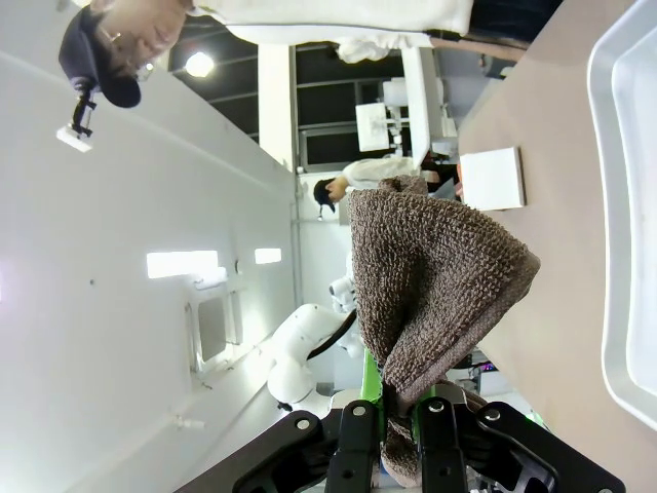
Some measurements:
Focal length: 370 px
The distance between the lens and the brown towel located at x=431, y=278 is 11.3 cm.
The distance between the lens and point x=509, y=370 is 66.5 cm.
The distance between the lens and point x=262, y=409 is 391.1 cm.
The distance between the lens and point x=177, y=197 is 264.9 cm.
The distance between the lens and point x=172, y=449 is 225.4 cm.
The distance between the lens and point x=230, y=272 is 349.2 cm.
